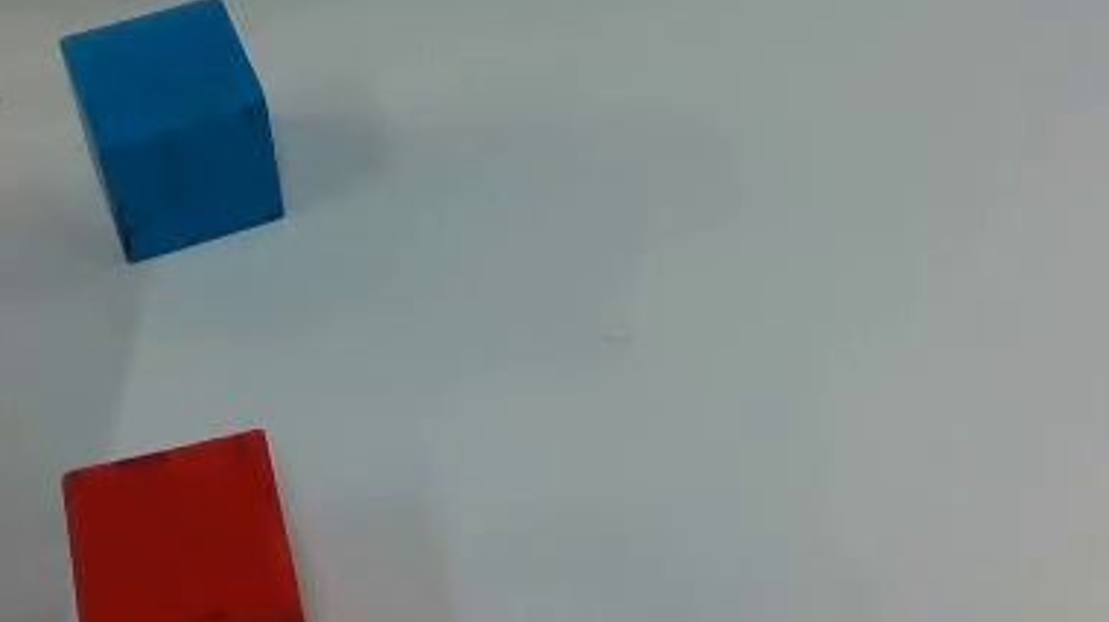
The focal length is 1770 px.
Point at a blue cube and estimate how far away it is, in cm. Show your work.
Position in the image: (173, 106)
Opposite edges: (146, 14), (208, 236)
Size in pixels = sqrt((208 - 146)^2 + (236 - 14)^2) = 230 px
Physical size: about 6.6 cm
Depth = focal length * physical size / size in pixels = 1770 * 6.6 / 230 = 50.8 cm
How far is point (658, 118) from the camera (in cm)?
54.7
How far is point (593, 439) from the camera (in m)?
0.471
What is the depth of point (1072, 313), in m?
0.491
